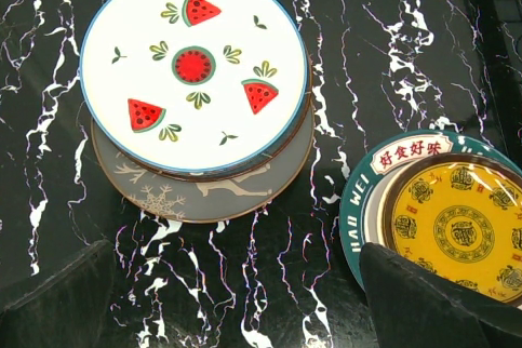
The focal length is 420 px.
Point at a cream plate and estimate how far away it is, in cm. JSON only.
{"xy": [195, 61], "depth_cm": 39.7}
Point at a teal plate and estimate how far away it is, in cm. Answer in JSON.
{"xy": [409, 147], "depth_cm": 41.6}
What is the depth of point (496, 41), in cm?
48.2
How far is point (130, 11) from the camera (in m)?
0.396
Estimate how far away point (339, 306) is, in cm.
38.3
